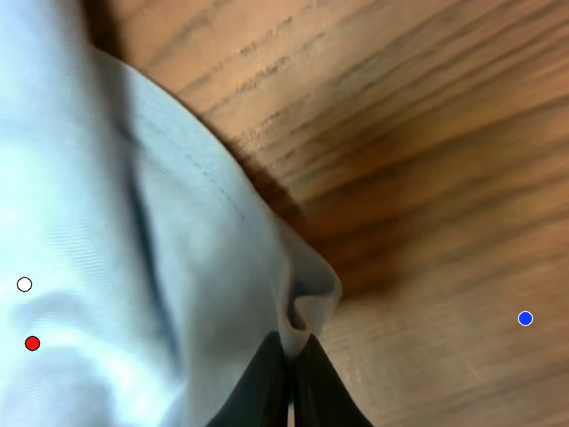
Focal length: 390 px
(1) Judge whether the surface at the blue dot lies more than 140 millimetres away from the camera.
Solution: no
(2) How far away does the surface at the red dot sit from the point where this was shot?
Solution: roughly 121 millimetres
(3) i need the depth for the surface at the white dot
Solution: roughly 116 millimetres
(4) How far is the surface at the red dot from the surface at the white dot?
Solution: roughly 20 millimetres
